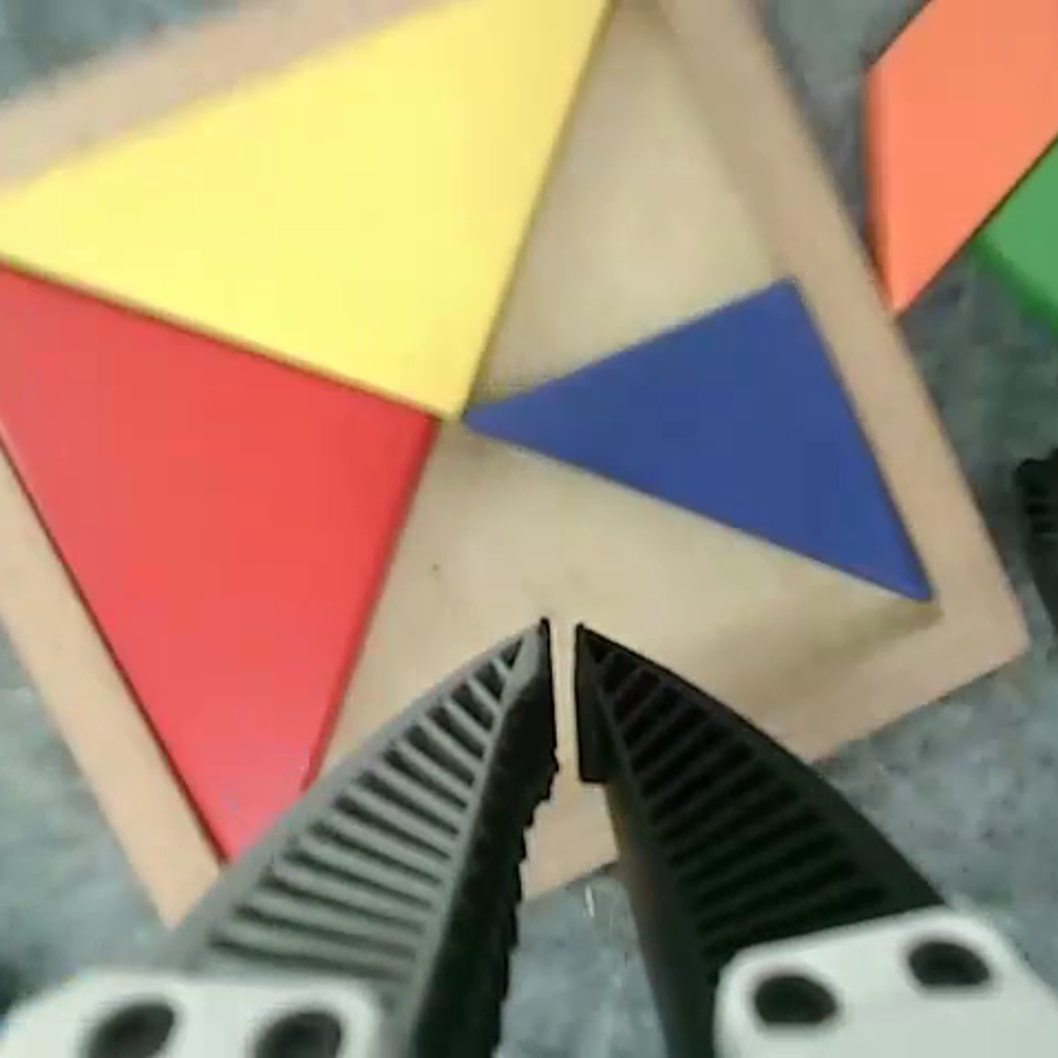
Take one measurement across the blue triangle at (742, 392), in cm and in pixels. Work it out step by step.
Physical size ≈ 3.3 cm
Edge pixels: (697, 510), (784, 283)
Size in pixels = √((784 - 697)² + (510 - 283)²) = 243 px
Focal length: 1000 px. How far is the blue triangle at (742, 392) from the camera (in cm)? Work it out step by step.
Distance from the camera = focal length × physical size / size in pixels = 1000 × 3.3 / 243 = 13.6 cm
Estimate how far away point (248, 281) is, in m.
0.127
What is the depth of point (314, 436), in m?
0.129
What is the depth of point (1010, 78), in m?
0.137
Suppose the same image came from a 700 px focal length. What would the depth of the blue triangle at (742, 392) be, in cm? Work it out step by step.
Distance from the camera = focal length × physical size / size in pixels = 700 × 3.3 / 243 = 9.5 cm
